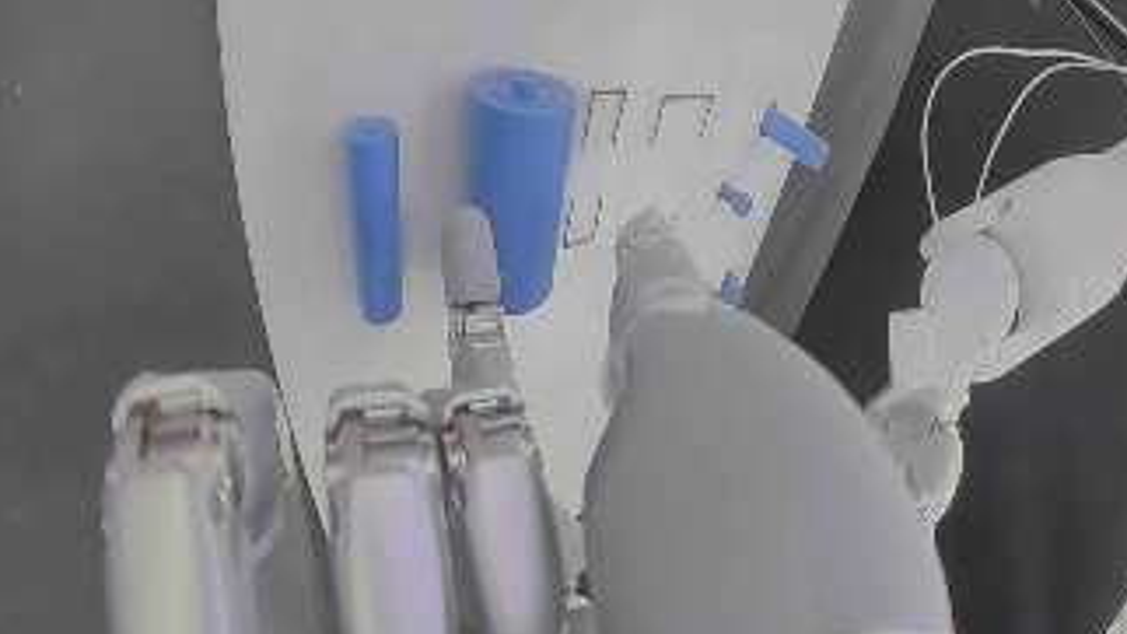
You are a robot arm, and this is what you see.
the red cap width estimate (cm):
No red cap visible.
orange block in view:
N.
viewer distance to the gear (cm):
Not in frame.
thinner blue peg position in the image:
(372, 218)
